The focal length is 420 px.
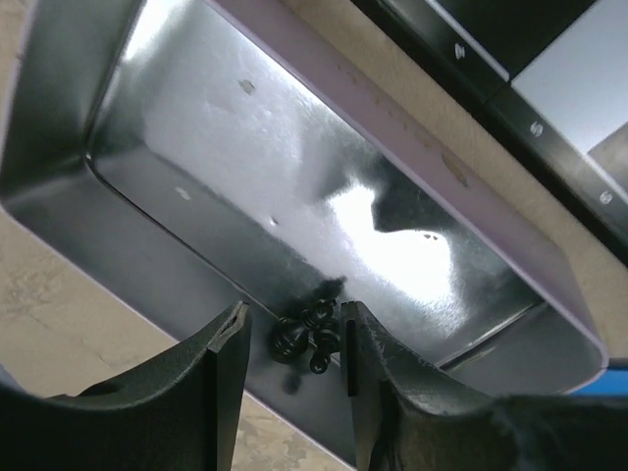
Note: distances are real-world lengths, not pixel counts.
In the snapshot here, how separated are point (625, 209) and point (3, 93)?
0.254 meters

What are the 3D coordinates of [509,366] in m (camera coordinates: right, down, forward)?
(0.074, 0.049, 0.156)

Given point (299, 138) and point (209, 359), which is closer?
point (209, 359)

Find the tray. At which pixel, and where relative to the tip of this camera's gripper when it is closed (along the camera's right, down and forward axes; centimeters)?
(195, 128), offset (-4.3, -7.0, 2.3)

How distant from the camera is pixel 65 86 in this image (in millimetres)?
149

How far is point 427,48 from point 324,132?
0.049 m

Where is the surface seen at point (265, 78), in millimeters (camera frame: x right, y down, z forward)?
(-18, -57, 153)

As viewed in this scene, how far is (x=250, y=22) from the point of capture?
0.106m

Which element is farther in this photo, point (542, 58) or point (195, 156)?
point (195, 156)

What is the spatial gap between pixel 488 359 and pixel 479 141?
0.293 ft

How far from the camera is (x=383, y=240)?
0.173m

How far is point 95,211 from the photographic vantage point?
0.600 ft

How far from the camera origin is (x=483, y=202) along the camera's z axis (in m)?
0.130

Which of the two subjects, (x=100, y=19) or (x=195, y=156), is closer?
(x=100, y=19)

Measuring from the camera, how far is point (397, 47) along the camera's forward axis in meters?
0.137

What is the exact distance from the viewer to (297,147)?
163 mm

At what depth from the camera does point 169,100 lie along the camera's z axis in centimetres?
16.8

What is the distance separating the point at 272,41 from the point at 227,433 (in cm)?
9.8
